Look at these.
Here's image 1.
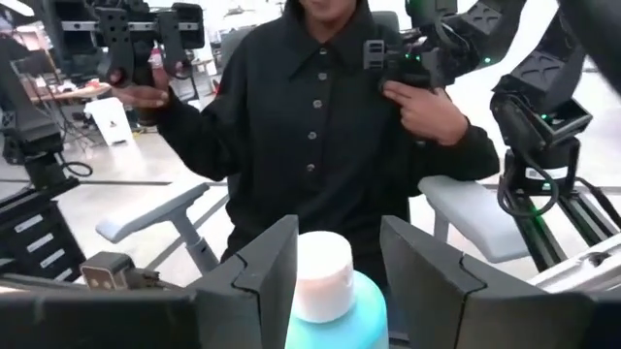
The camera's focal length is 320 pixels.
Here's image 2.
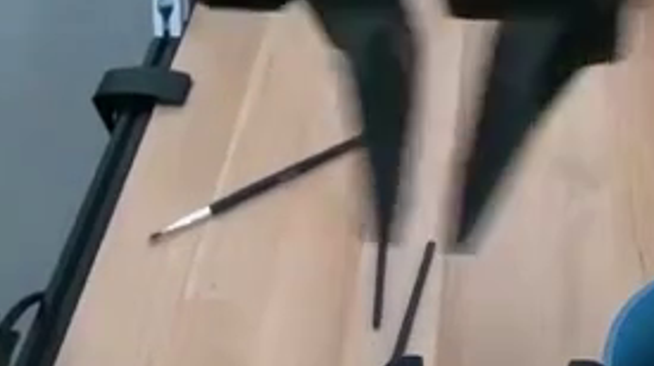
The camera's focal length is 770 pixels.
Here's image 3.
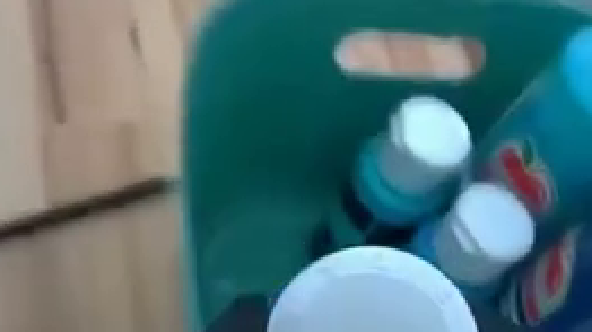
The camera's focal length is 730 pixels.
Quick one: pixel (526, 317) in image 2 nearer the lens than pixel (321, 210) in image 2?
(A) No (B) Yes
(B)
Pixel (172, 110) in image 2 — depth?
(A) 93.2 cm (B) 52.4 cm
(B)
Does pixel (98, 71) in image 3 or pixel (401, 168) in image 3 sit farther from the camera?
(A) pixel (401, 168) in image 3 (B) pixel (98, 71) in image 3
(B)
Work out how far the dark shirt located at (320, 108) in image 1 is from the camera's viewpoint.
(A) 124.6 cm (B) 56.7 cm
(B)
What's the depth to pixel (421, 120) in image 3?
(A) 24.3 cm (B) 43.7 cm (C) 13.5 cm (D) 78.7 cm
(A)
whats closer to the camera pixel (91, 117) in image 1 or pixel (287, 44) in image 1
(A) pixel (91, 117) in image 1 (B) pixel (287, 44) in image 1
(B)
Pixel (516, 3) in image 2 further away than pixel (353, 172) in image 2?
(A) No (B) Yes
(A)
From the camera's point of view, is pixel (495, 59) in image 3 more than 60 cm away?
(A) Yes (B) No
(B)
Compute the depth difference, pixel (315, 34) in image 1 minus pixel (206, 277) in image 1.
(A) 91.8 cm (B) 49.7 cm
(B)
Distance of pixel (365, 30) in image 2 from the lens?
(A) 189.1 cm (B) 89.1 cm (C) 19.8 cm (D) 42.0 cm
(C)
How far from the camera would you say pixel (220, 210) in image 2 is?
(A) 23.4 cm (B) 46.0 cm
(B)
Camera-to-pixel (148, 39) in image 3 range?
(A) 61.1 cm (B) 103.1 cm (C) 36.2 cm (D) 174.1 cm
(C)
